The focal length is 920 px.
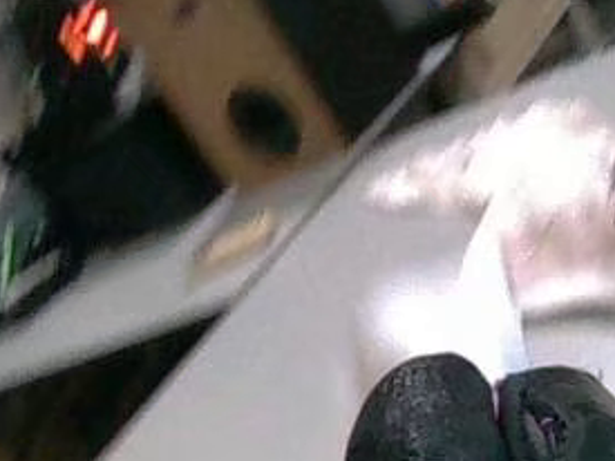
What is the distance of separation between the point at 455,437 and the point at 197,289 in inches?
35.85

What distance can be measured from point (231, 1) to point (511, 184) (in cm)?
54.4

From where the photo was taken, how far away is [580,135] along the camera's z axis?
65.6cm

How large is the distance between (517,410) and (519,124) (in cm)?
76.9

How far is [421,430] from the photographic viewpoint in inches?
2.90

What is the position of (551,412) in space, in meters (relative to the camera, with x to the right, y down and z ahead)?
(0.021, 0.016, 0.076)

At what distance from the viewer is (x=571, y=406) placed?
7.7 centimetres

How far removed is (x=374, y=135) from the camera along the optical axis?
1142mm

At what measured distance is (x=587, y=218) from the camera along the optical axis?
1.807 ft

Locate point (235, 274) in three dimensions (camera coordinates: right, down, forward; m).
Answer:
(-0.071, 0.046, 0.941)

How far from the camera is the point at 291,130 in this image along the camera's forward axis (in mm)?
1170

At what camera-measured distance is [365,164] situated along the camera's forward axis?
104.0 centimetres

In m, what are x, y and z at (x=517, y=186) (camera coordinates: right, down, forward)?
(0.153, -0.031, 0.654)

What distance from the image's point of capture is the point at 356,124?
1156 millimetres

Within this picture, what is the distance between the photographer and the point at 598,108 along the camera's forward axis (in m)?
0.777
